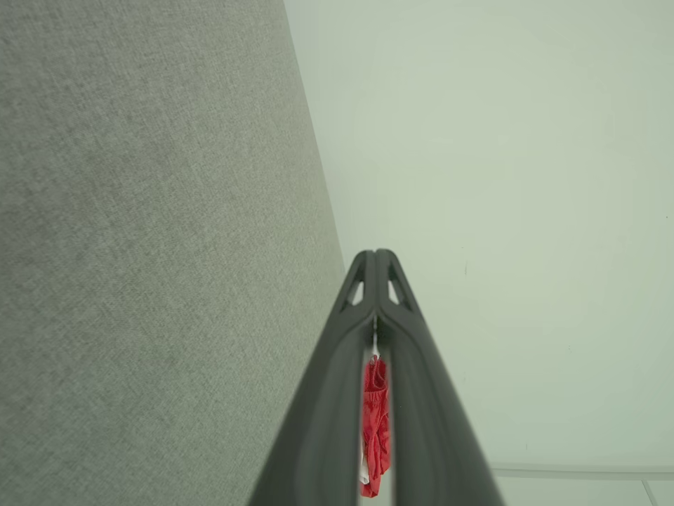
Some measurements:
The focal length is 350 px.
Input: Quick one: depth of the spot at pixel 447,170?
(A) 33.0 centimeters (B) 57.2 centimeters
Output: (B) 57.2 centimeters
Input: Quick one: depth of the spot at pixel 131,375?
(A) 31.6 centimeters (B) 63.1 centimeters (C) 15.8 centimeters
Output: (C) 15.8 centimeters
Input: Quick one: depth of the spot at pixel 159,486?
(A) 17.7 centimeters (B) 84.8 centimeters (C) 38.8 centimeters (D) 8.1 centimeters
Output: (A) 17.7 centimeters
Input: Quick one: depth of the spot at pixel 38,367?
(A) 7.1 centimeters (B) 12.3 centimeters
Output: (B) 12.3 centimeters
